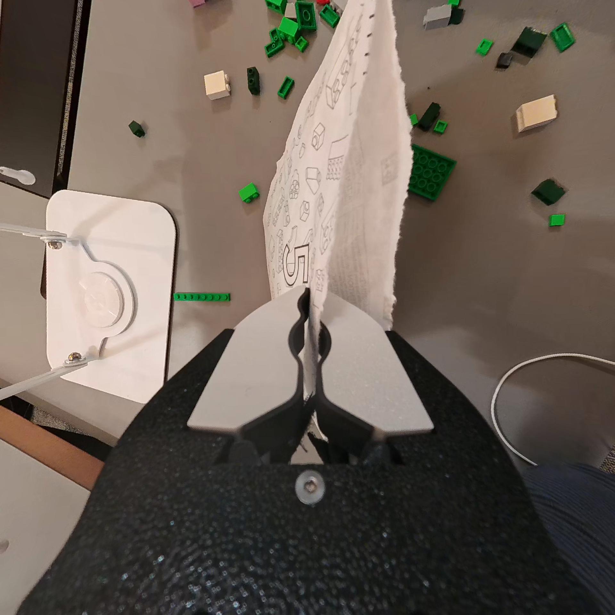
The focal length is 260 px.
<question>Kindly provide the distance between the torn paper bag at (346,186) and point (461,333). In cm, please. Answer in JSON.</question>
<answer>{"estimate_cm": 18.2}</answer>
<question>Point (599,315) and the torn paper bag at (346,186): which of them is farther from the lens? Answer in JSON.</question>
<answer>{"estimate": "point (599,315)"}</answer>
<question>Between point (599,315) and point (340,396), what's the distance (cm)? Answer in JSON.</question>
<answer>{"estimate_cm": 25.5}</answer>
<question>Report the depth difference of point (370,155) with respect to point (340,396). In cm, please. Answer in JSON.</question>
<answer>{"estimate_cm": 2.7}</answer>
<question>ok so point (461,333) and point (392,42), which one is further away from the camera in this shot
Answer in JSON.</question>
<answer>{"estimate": "point (461,333)"}</answer>
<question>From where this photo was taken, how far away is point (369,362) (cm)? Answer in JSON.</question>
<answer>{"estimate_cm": 8.2}</answer>
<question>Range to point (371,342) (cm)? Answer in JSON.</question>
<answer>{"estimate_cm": 9.1}</answer>
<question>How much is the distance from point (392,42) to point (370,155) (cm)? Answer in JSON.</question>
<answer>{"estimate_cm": 3.3}</answer>
